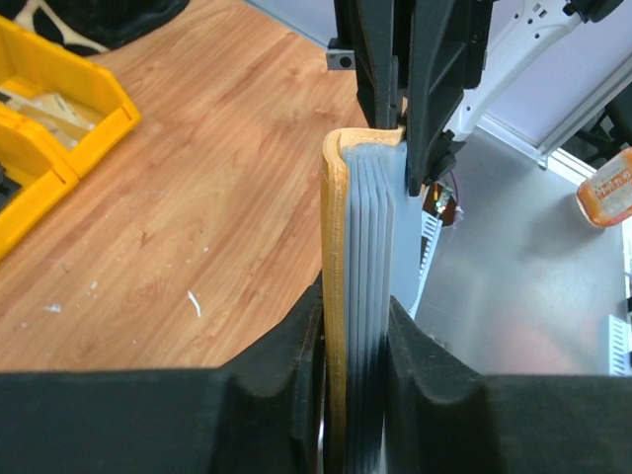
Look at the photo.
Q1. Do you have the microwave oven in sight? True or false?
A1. False.

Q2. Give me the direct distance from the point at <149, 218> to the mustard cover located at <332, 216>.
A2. 490mm.

